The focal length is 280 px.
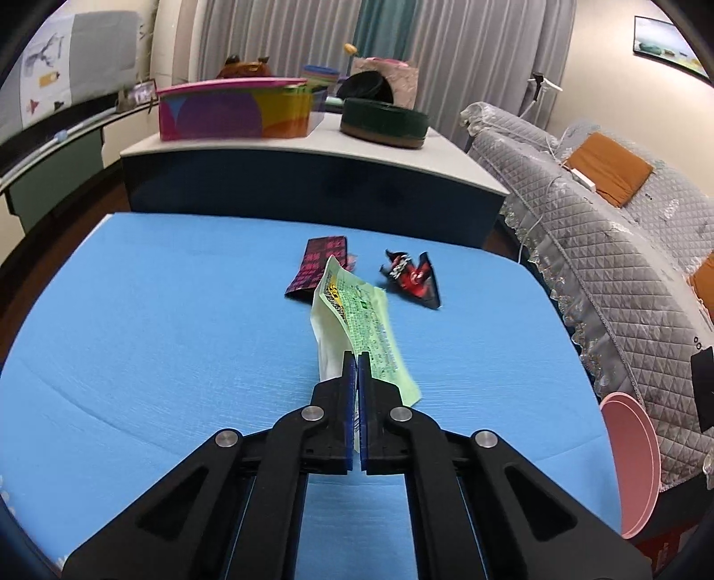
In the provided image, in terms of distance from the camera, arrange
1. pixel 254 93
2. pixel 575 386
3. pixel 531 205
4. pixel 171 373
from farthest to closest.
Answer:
pixel 531 205, pixel 254 93, pixel 575 386, pixel 171 373

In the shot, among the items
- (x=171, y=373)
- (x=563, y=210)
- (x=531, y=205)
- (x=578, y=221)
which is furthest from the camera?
(x=531, y=205)

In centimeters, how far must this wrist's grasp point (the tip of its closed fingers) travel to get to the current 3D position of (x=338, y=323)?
2.1

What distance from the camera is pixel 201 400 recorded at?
0.550 ft

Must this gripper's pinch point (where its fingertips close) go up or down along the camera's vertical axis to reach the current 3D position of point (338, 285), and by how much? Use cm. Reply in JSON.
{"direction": "up", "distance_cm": 3.8}

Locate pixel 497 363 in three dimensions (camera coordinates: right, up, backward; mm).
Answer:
(138, -72, -240)

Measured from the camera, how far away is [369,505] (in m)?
0.138

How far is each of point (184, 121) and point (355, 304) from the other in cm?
37.0

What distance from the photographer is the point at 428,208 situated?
1.138ft

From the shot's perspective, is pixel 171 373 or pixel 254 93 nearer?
pixel 171 373

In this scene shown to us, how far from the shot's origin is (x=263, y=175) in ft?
1.025

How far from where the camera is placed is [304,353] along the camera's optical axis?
0.216 meters

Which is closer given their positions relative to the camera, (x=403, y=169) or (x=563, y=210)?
(x=403, y=169)

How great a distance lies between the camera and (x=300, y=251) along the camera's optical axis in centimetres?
31.0

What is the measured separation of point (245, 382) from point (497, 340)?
247 mm

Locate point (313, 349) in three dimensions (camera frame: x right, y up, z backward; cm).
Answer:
(-3.6, -4.8, -22.1)

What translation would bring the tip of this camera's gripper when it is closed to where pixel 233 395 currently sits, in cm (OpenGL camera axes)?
(-9.1, -4.3, -4.7)

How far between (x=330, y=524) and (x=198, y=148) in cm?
41.3

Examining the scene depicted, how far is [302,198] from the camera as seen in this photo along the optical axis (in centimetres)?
33.6

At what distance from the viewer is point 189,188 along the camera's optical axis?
31.6 cm

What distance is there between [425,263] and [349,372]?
0.214 m

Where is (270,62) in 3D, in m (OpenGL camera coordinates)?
(-0.642, 1.685, -1.428)

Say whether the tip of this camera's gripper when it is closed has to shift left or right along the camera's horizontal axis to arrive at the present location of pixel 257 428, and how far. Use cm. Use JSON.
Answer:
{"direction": "left", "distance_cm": 6.9}

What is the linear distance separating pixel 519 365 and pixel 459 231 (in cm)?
20.8

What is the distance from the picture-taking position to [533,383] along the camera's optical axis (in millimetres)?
227

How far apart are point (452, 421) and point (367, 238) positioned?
243 millimetres

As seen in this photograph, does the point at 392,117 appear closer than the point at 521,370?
No
